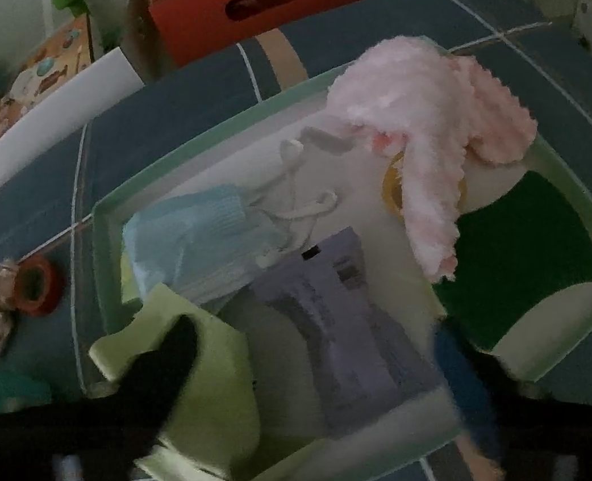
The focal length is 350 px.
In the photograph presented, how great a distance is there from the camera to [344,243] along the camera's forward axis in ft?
0.592

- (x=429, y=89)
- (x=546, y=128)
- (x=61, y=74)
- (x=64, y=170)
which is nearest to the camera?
(x=429, y=89)

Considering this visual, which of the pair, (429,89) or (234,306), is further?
(234,306)

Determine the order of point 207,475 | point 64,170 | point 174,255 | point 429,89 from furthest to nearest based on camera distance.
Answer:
point 64,170, point 174,255, point 429,89, point 207,475

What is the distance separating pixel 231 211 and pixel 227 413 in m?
0.110

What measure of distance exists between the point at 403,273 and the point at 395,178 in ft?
0.182

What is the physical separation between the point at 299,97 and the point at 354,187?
7.9 cm

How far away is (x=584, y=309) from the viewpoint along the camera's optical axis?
0.148m

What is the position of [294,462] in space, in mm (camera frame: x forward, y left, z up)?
(153, 2, -114)

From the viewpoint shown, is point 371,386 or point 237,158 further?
point 237,158

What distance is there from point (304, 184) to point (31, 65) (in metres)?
0.536

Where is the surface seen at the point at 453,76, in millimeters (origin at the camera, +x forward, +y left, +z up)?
(167, -89, 92)

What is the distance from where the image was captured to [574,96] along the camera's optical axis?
7.94 inches

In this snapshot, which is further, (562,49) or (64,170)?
(64,170)

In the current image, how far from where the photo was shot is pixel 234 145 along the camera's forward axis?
25.0 centimetres

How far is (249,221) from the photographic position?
19.8 centimetres

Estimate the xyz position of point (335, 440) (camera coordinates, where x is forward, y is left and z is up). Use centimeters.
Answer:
(16.5, -2.0, -10.7)

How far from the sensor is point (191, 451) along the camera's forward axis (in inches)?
5.12

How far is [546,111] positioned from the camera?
0.666 ft

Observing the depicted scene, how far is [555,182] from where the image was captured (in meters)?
0.171

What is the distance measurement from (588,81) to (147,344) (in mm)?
387

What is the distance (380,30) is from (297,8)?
0.176 meters

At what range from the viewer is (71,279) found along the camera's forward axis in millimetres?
250
